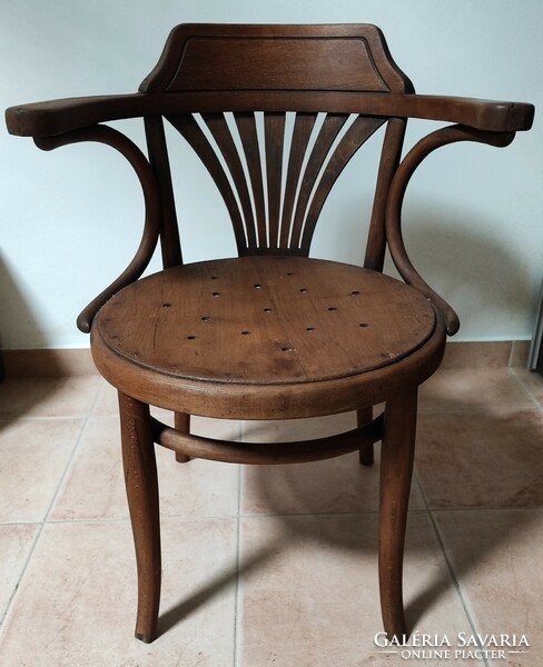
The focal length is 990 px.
the round wooden seat-the chair backrest closer to camera - the round wooden seat
the spot at pixel column 36, row 31-the bentwood arm loop seen at column 398, row 198 closer to camera - the bentwood arm loop seen at column 398, row 198
the spot at pixel column 264, row 556 depth estimate - 1.42 m
spatial distance the bentwood arm loop seen at column 398, row 198 to the round wooden seat seen at column 256, row 332 - 0.32 m
lens-to-spot at pixel column 231, row 518 distance - 1.50 m
the spot at pixel column 63, row 506 z distance from camera - 1.53 m
d(the spot at pixel column 63, row 506, the spot at pixel column 36, row 31) - 0.77 m
